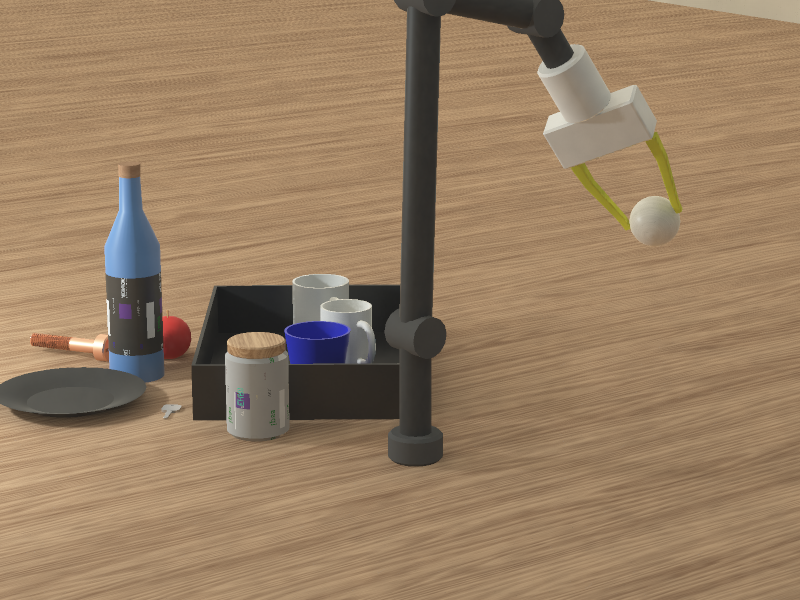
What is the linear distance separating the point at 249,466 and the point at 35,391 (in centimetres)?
41.8

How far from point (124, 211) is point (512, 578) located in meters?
0.891

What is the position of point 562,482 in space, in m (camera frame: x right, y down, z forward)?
(0.194, 0.218, 2.451)

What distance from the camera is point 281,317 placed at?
3050 millimetres

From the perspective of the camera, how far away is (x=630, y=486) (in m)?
2.438

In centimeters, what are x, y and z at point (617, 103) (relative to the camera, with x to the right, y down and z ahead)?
(27.5, -24.9, 259.4)

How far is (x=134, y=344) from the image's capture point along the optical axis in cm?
281.3

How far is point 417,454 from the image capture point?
2497 mm

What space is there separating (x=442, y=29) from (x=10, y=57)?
52.09 inches

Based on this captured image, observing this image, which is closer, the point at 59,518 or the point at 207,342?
the point at 59,518

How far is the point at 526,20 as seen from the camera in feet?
8.277

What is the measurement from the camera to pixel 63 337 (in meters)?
2.945

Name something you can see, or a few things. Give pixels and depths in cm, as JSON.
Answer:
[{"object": "plate", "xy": [70, 391], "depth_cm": 278.1}, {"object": "bolt", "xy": [74, 344], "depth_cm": 293.3}]

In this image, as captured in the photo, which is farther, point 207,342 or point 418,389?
point 207,342

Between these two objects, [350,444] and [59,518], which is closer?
[59,518]

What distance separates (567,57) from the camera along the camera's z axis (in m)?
2.573

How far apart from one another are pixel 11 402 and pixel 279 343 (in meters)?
0.393

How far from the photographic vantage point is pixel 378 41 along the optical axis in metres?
5.963
